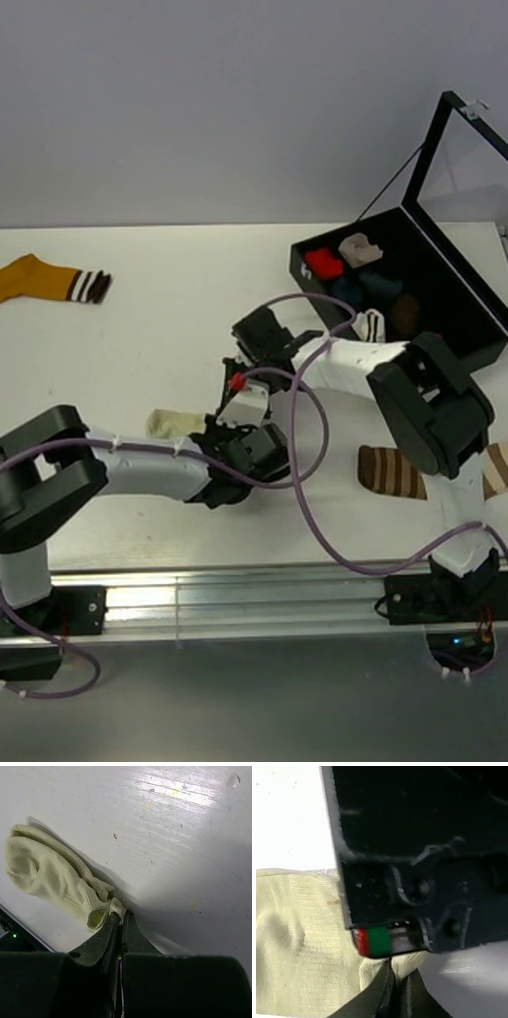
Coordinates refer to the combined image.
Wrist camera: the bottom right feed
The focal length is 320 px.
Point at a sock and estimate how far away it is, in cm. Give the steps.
Pixel: (278, 954)
Edges: (279, 1014), (293, 872)
Size in the image = √((293 − 279)² + (1014 − 872)²) = 143 px
Actual size ≈ 7.6 cm
Distance from the camera = focal length × actual size ÷ size in the image = 320 × 7.6 ÷ 143 = 17.0 cm
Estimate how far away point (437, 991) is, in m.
0.149
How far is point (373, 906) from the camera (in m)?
0.052
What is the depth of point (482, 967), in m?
0.143
